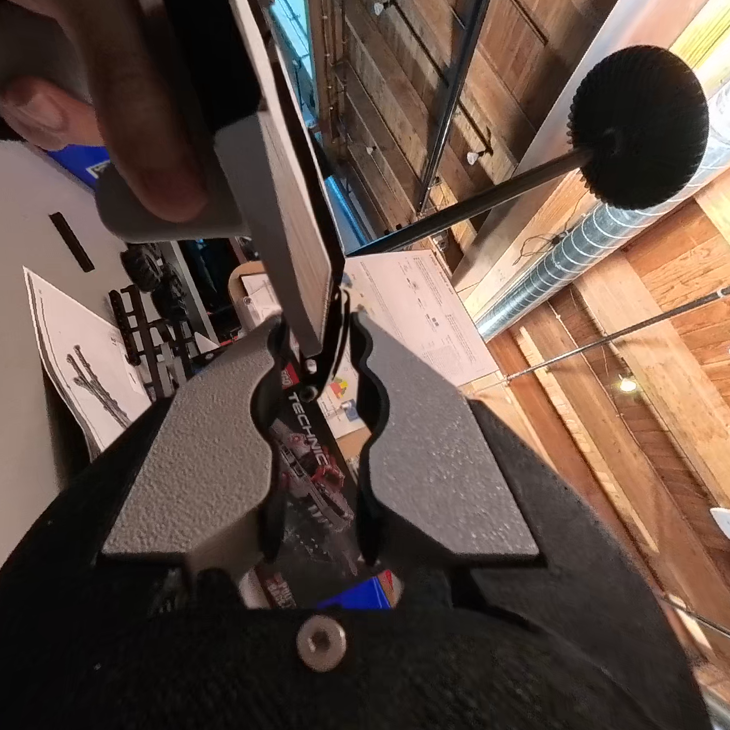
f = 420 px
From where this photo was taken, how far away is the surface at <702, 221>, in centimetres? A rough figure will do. Around 287 centimeters
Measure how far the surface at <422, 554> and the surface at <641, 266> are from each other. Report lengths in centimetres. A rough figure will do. Around 406 centimeters
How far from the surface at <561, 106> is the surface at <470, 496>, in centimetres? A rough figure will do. Around 237 centimeters
